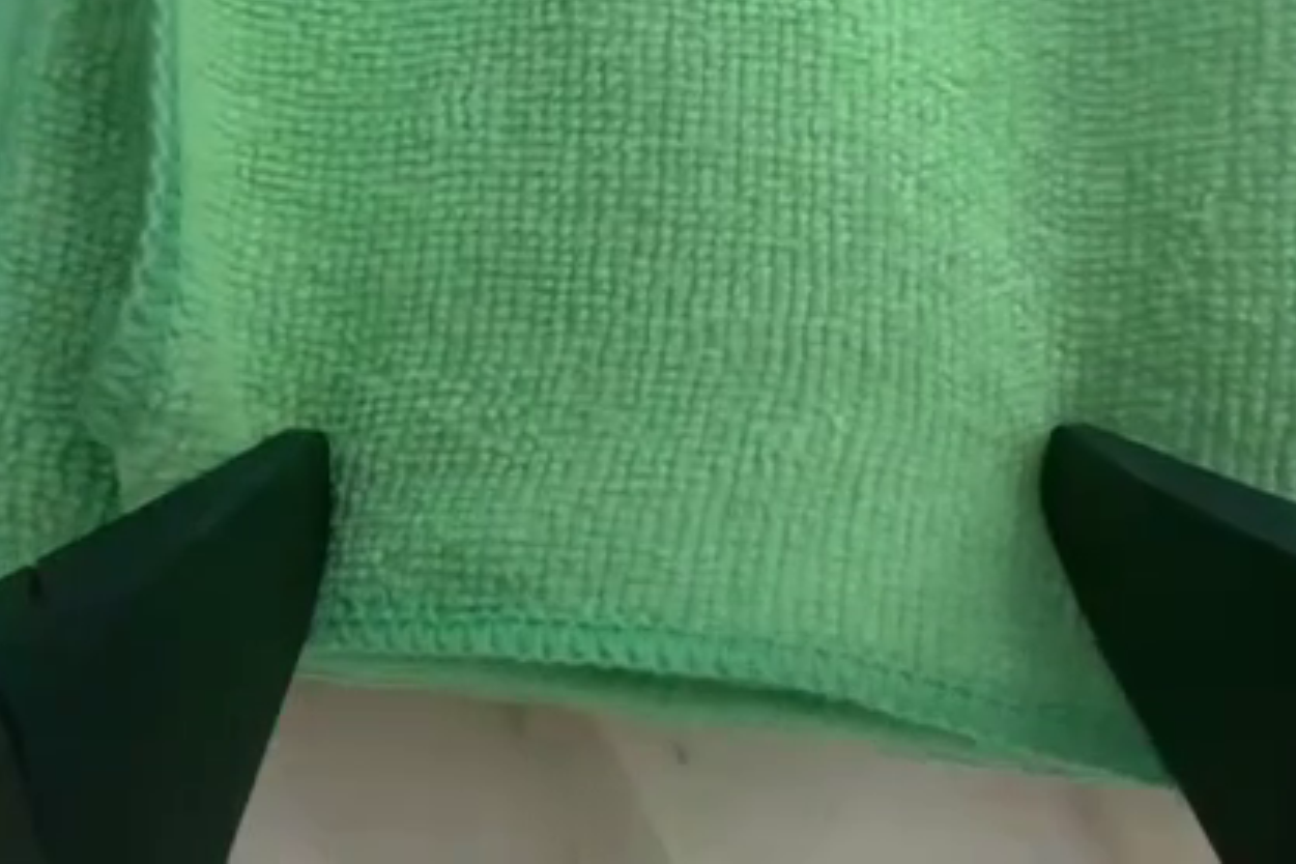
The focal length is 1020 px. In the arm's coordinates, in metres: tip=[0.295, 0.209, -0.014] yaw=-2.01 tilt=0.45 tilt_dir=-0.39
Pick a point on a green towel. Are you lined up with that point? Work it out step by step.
Green towel: at (660, 128)
Spot straight below the gripper: (721, 475)
Error right in the image ≈ -0.007 m
Error up in the image ≈ 0.036 m
Image right, in the arm's axes = (cos(yaw), sin(yaw)) = (cos(-2.01), sin(-2.01)) = (-0.425, -0.905)
Image up, in the arm's axes = (-sin(yaw), cos(yaw)) = (0.905, -0.425)
Move = error right × image right + error up × image up = -0.007 × (-0.425, -0.905) + 0.036 × (0.905, -0.425) = (0.036, -0.009) m
New position = tip + move = (0.295, 0.209) + (0.036, -0.009) = (0.331, 0.200) m
Length of the move = √(0.036² + (-0.009)²) = 0.037 m
Lined up (within 0.02 m)? 0.037 ≥ 0.02, so no
